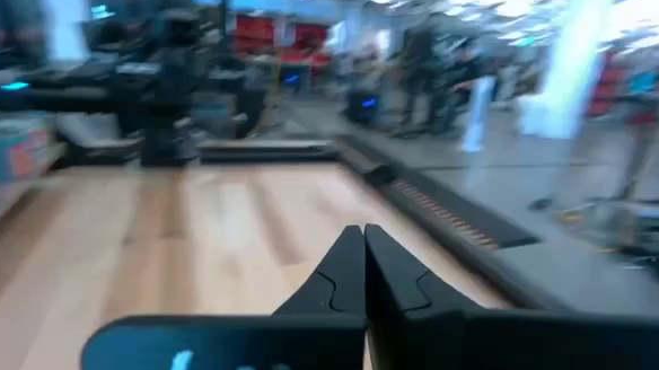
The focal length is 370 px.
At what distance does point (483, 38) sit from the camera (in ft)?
14.767

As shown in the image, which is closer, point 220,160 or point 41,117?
point 41,117

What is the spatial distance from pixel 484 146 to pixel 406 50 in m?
1.505

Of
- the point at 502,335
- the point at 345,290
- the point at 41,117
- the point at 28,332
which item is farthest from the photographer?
the point at 41,117

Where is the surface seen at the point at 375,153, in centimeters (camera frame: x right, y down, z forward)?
(9.9, -6.8, 80.1)

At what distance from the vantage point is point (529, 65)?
464.0 cm

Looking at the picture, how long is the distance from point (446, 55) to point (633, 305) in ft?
10.634

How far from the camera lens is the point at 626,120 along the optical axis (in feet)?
14.306

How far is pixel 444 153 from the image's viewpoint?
13.072ft

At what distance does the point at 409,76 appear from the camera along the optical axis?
14.127 ft

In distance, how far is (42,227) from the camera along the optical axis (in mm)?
434

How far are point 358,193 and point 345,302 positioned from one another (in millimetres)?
581

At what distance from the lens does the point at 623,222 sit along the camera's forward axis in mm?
2538

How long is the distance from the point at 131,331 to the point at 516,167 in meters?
4.248

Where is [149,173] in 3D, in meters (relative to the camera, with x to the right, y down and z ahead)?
(-0.315, -0.021, 0.629)

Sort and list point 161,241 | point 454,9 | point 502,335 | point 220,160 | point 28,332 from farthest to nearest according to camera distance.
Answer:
point 454,9, point 220,160, point 161,241, point 28,332, point 502,335

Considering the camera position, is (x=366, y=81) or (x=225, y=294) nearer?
(x=225, y=294)

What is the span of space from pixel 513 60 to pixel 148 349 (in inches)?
211.30

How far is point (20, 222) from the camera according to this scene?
1.439 ft

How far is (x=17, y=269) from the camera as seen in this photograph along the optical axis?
35.9 centimetres

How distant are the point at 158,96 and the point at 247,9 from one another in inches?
153.74

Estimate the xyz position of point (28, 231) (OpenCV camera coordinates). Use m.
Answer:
(-0.359, 0.056, 0.423)
